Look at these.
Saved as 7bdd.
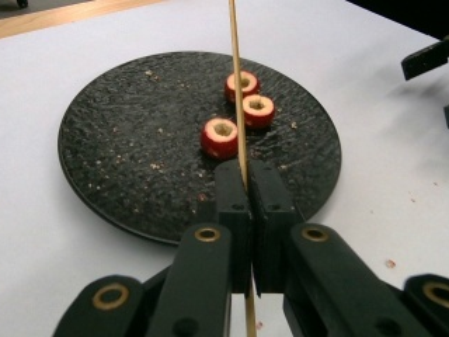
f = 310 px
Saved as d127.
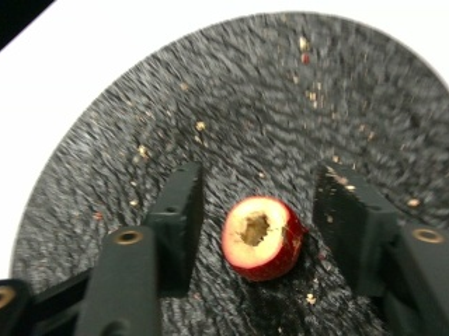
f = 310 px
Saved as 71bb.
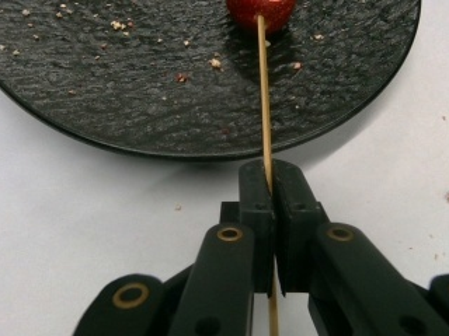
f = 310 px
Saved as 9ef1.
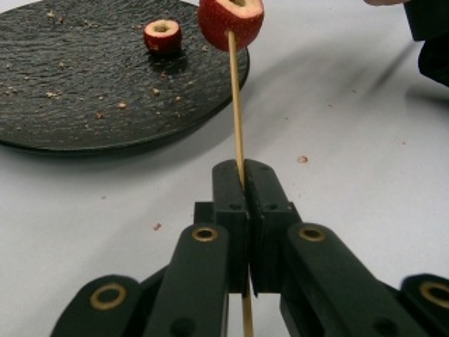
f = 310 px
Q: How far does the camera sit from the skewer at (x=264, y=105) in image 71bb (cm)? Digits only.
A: 12
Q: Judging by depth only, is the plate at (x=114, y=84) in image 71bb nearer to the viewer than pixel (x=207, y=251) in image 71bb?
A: No
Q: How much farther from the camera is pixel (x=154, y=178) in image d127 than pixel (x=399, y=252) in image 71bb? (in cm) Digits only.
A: 4
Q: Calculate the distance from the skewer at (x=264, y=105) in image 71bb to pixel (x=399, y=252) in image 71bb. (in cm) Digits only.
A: 8
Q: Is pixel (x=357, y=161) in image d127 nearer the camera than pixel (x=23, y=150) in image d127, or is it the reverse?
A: pixel (x=357, y=161) in image d127
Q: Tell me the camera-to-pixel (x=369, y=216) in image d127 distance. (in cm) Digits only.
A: 7
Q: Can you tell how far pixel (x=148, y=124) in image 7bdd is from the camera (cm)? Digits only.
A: 24
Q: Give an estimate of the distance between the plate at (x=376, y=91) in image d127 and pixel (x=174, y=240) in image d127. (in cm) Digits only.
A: 10
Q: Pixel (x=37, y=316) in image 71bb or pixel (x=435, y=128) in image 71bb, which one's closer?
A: pixel (x=37, y=316) in image 71bb
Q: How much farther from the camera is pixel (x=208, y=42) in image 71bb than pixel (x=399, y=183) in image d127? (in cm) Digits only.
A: 4
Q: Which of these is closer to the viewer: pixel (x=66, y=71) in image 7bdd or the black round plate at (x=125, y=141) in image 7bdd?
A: black round plate at (x=125, y=141) in image 7bdd
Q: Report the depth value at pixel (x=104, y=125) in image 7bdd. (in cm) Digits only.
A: 23
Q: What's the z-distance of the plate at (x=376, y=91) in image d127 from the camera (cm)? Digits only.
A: 12
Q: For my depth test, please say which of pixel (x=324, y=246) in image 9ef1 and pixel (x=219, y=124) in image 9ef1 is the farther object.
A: pixel (x=219, y=124) in image 9ef1
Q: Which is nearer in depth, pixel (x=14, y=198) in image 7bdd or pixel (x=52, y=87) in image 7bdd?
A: pixel (x=14, y=198) in image 7bdd
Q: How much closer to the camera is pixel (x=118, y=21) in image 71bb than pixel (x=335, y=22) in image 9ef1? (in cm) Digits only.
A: 19
